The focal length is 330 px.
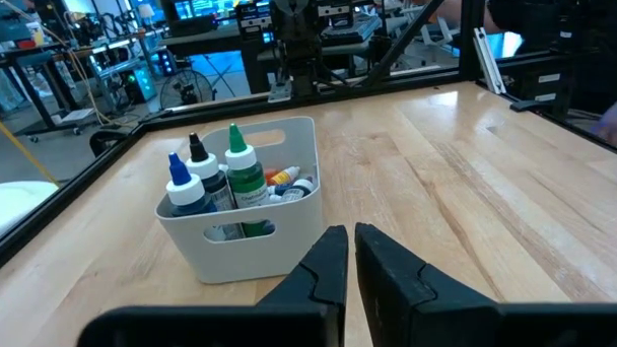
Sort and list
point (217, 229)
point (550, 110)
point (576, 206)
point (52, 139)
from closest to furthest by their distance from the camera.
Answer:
point (217, 229)
point (576, 206)
point (550, 110)
point (52, 139)

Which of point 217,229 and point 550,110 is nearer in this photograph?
point 217,229

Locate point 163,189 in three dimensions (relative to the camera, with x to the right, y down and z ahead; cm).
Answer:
(-21.1, 2.3, 48.4)

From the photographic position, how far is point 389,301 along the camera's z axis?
7.1 cm

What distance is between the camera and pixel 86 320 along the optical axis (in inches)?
11.37

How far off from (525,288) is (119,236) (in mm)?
419

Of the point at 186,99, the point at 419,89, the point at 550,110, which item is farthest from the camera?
the point at 186,99

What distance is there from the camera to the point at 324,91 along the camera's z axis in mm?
737

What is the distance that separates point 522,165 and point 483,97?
26.1 cm

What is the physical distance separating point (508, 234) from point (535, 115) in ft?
1.016

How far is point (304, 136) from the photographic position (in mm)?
421

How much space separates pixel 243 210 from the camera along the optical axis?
25.5 cm

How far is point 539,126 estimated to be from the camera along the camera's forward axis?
0.465 meters

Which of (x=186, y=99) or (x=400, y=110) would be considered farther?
(x=186, y=99)

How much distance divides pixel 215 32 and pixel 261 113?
23.70 inches

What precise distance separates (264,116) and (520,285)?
566 mm

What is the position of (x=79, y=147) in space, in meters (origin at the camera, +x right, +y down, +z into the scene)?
(-2.416, -0.273, 3.507)

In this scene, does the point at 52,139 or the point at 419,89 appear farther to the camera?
the point at 52,139

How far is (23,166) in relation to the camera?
3237mm

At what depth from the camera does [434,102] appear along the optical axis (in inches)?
24.40

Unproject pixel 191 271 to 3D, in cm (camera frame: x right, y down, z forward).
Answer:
(-11.4, 9.6, 32.2)

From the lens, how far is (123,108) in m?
4.570

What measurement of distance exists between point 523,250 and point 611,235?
0.075 metres
